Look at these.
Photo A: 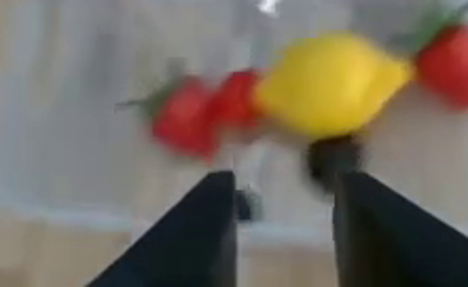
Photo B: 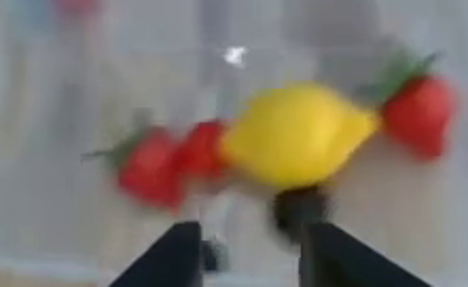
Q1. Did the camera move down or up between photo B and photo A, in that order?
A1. down

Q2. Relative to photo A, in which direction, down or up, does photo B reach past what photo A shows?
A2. up

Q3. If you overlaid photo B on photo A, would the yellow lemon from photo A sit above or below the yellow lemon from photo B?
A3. above

